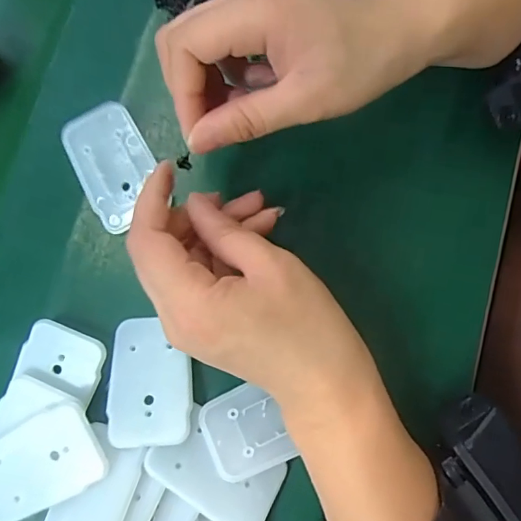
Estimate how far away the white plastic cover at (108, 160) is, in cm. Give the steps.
Opposite edges: (69, 121), (129, 228)
True span ≈ 7.2 cm
Apparent span = √((129 − 69)² + (228 − 121)²) = 123 px
Focal length ≈ 480 px
Depth = focal length × true span / apparent span = 480 × 7.2 / 123 = 28.1 cm
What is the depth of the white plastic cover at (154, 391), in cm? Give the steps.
Opposite edges: (149, 317), (149, 446)
True span ≈ 7.0 cm
Apparent span = 446 − 317 = 129 px
Depth = focal length × true span / apparent span = 480 × 7.0 / 129 = 26.0 cm
